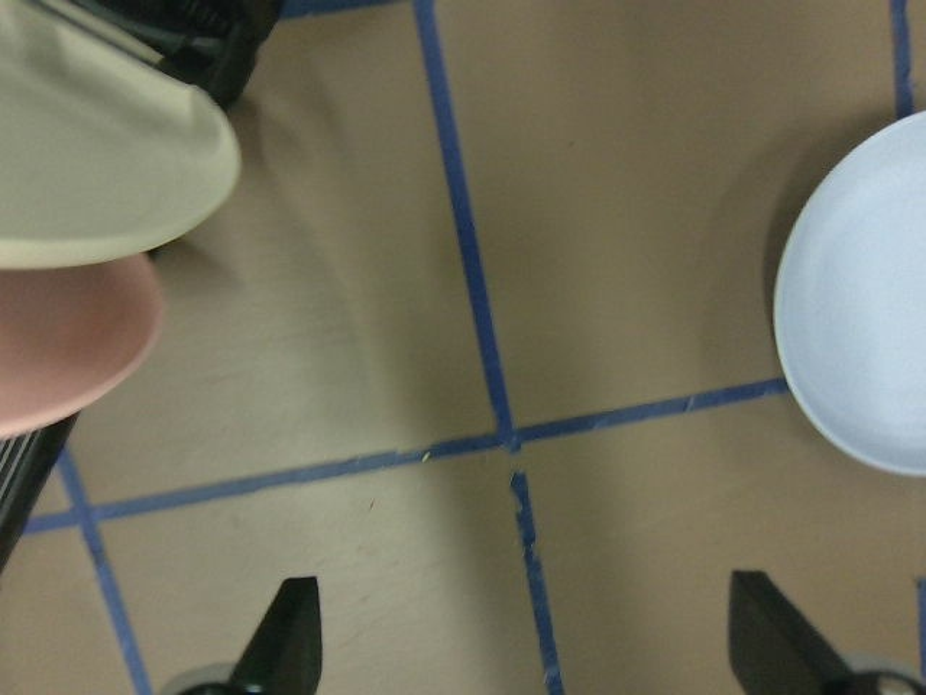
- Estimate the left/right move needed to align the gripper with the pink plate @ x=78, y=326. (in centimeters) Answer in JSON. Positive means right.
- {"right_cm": -17.1}
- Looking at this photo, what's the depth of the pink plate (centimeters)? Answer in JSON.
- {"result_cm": 27.3}
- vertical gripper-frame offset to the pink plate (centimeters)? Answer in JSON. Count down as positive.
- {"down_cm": -5.4}
